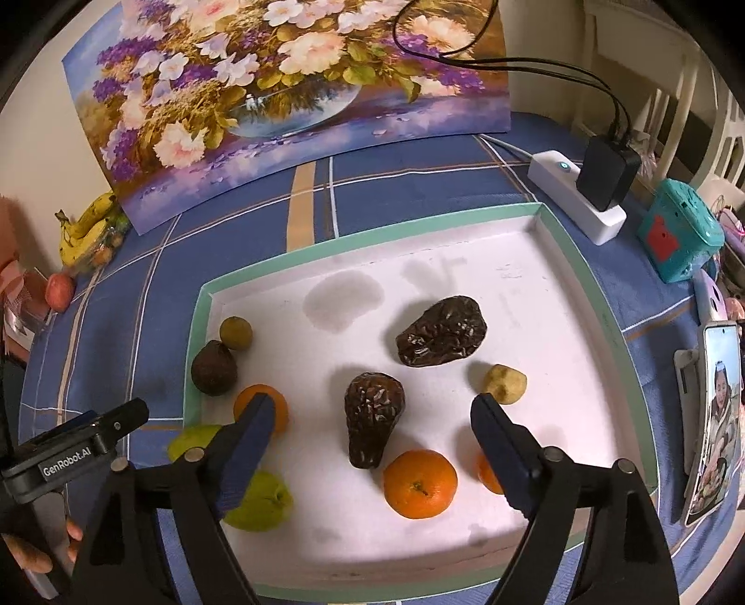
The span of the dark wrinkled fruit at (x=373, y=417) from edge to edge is 0.028m.
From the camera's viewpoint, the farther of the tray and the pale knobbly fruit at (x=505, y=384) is the tray.
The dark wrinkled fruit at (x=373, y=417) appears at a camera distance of 0.142m.
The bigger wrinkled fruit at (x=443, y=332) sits 0.156m from the camera.
